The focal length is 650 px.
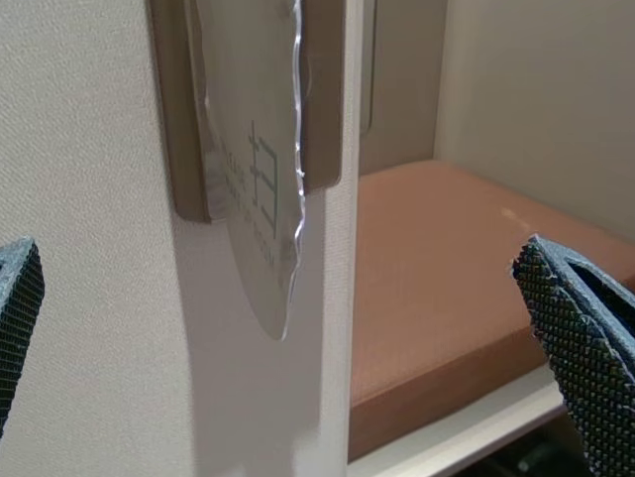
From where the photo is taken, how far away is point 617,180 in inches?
36.68

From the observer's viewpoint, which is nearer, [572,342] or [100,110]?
[572,342]

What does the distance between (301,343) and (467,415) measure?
17.84 inches

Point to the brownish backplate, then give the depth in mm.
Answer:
[171,92], 236 mm

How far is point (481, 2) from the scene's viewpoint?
3.389 feet

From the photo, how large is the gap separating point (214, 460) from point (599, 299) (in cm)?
27.2

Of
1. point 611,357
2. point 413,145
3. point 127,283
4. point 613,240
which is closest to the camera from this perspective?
point 611,357

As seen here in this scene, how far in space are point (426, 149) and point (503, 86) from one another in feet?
0.616

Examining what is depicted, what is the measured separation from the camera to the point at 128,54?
22.9cm

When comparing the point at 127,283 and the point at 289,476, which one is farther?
the point at 289,476

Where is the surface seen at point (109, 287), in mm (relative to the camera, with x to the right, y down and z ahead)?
(-87, 20, 260)

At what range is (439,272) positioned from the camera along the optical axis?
83.6cm

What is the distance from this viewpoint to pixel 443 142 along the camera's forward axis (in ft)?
3.864

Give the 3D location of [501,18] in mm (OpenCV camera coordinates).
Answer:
(264, -321, 1012)

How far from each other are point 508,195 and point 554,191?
63mm

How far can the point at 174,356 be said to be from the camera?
11.67 inches

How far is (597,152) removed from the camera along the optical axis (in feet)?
3.100

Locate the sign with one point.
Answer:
(251, 163)

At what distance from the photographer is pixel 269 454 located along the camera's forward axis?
366 millimetres
